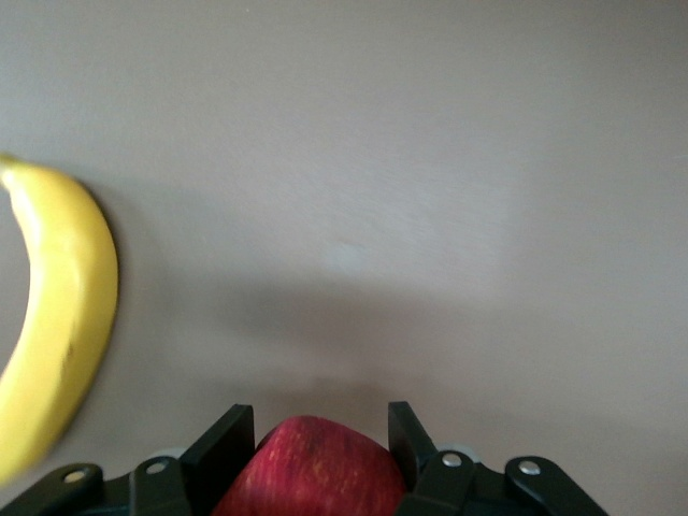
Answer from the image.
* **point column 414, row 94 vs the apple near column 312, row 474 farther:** point column 414, row 94
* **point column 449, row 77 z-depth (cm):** 23.9
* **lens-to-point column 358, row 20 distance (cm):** 23.8
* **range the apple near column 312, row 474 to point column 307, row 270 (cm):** 14.3
